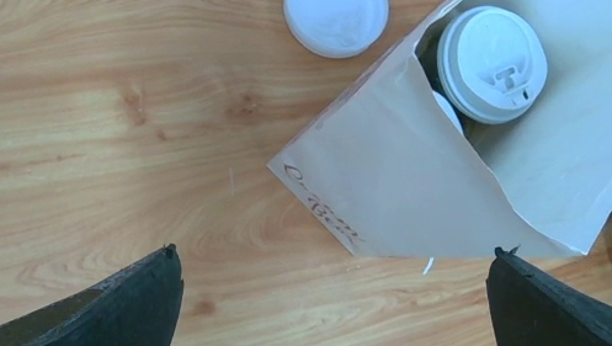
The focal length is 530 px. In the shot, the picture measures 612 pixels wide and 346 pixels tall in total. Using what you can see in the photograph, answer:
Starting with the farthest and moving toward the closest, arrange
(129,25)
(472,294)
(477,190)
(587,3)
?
(472,294) → (129,25) → (587,3) → (477,190)

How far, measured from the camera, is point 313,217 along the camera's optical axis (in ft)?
1.519

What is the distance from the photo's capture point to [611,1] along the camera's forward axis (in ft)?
1.141

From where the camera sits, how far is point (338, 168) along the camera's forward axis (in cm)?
33.7

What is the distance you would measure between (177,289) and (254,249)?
0.984 ft

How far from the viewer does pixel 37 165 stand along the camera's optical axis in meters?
0.409

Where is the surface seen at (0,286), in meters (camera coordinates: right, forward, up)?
(-0.218, 0.389, -0.081)

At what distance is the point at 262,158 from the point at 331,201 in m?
0.093

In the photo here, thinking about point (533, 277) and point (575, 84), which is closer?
point (533, 277)

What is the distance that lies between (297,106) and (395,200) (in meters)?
0.197

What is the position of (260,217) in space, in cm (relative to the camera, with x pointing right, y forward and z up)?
(-3.8, 45.0, -3.8)

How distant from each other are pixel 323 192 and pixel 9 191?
0.230m

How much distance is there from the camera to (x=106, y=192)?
16.51 inches

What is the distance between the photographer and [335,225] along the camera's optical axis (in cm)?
43.7

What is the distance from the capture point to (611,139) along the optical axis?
266mm

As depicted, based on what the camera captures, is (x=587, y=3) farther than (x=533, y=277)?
Yes

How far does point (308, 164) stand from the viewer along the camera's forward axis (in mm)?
376

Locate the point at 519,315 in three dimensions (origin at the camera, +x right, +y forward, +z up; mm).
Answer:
(50, 119, -33)

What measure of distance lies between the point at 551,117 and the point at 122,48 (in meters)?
0.332

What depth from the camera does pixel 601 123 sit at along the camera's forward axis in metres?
0.290

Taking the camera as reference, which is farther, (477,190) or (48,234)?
(48,234)

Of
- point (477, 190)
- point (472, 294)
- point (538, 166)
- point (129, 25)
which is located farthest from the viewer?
point (472, 294)

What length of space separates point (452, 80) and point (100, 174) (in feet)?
0.909
